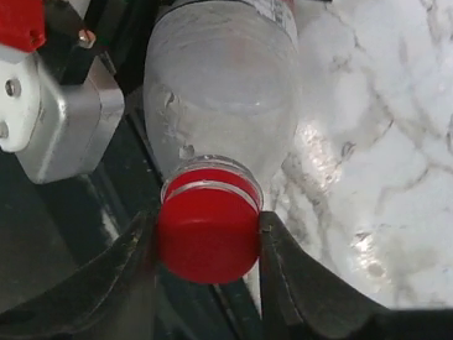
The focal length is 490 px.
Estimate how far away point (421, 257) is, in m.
0.36
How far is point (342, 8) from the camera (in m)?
0.33
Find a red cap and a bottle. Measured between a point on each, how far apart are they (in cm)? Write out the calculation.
Red cap: at (207, 228), depth: about 13.8 cm
Bottle: at (220, 89), depth: about 18.9 cm
Difference across the image: about 4.6 cm
Depth difference = 18.9 - 13.8 = 5.1 cm
Straight-line distance = sqrt(difference across the image^2 + depth difference^2) = sqrt(4.6^2 + 5.1^2) = 6.9 cm
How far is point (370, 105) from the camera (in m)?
0.34
